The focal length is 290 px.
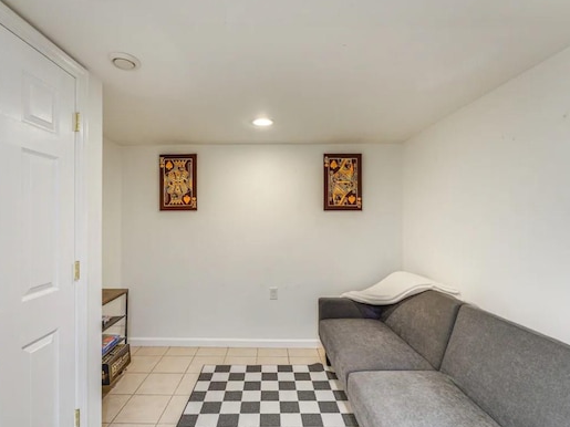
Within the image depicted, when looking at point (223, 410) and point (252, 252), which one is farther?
point (252, 252)

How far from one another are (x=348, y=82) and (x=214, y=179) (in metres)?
1.83

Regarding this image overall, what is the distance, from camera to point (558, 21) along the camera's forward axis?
1.23 meters

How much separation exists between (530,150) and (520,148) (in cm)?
29

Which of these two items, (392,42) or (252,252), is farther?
(252,252)

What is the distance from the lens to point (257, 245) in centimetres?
315

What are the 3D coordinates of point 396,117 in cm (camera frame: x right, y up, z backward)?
(88, 76, -242)

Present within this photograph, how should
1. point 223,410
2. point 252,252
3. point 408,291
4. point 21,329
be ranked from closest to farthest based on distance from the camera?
point 21,329, point 223,410, point 408,291, point 252,252

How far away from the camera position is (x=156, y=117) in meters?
2.28

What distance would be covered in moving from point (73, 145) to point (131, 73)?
19.7 inches

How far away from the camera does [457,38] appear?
137 centimetres

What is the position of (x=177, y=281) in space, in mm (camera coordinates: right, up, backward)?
(-1173, -743, -3103)

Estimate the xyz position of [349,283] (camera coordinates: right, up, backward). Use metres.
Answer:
(0.68, -0.76, -3.16)

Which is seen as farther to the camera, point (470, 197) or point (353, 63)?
point (470, 197)

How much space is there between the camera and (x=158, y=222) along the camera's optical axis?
3.12 m

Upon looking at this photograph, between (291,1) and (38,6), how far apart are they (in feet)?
3.19

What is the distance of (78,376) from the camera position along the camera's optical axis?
1443 mm

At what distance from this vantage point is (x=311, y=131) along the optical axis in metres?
2.71

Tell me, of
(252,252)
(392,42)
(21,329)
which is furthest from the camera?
(252,252)

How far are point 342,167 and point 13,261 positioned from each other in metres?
2.74

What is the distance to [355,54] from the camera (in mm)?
1472

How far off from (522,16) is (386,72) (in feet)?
1.90

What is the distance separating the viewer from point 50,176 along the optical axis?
4.28 feet
